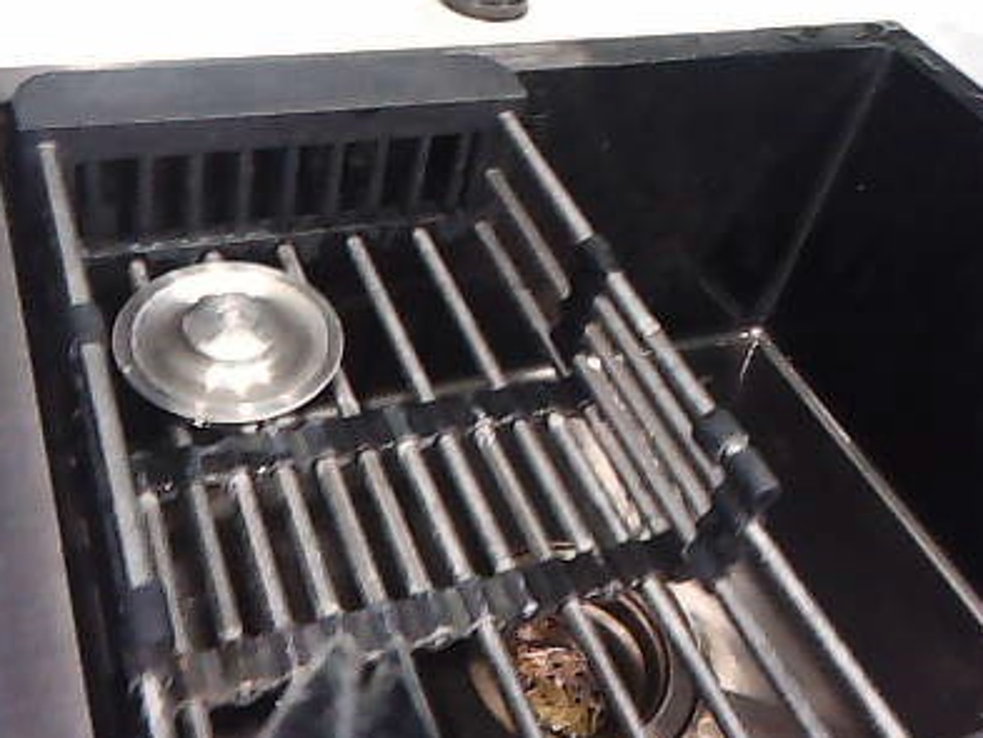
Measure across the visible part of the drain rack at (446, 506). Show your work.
Physical size ≈ 19.9 cm
Edges: (98, 501), (706, 389)
Size in the image = √((706 - 98)² + (501 - 389)²) = 618 px
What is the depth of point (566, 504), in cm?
42.2
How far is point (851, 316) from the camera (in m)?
0.652
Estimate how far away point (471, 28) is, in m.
0.552
